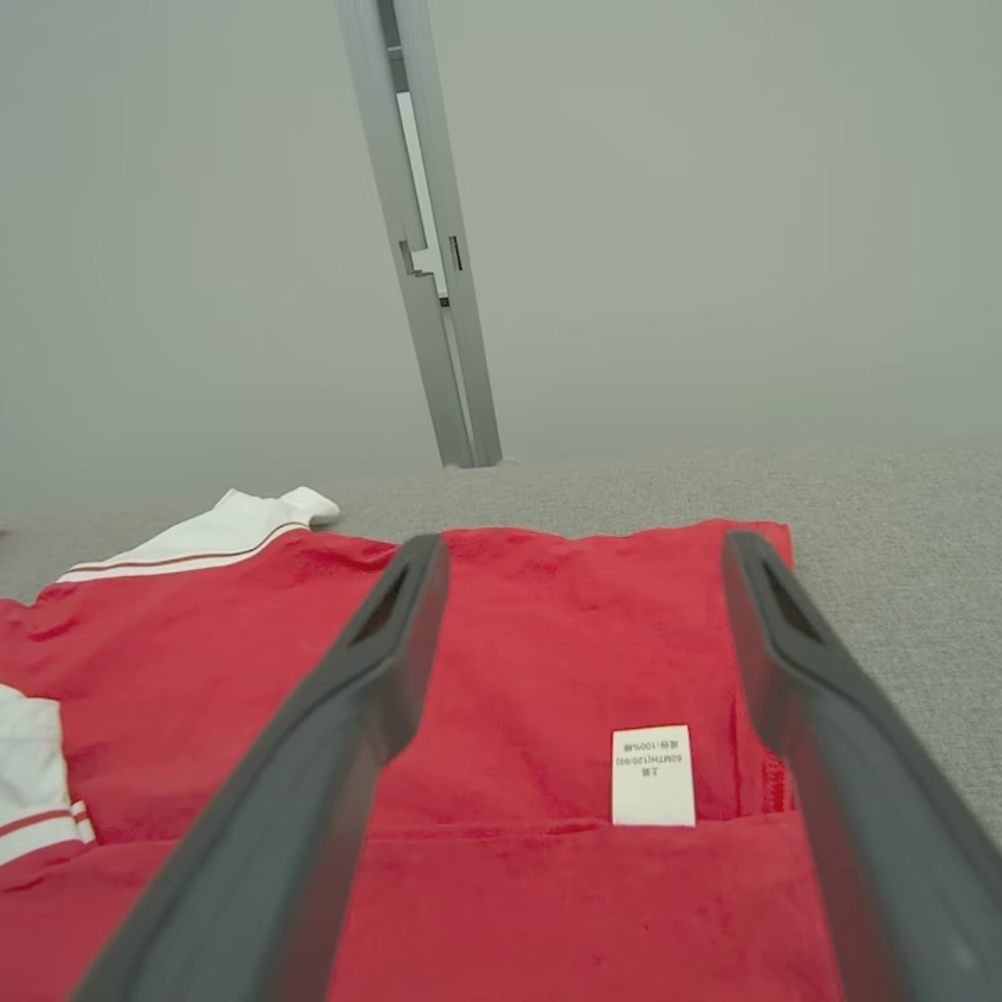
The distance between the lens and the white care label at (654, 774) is twenty-two centimetres.
